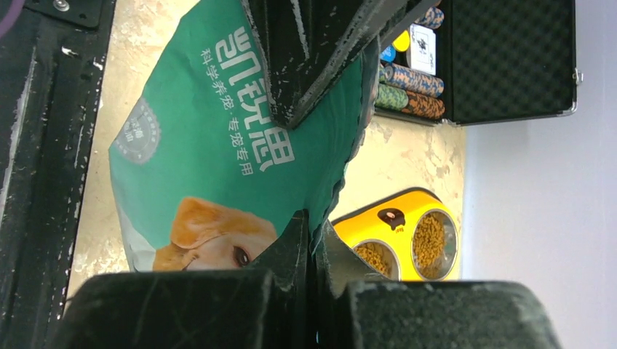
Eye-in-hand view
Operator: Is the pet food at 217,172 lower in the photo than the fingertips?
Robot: no
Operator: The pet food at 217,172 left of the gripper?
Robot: yes
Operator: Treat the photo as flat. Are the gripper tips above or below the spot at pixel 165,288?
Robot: above
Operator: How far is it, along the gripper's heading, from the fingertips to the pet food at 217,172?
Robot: about 3.3 cm
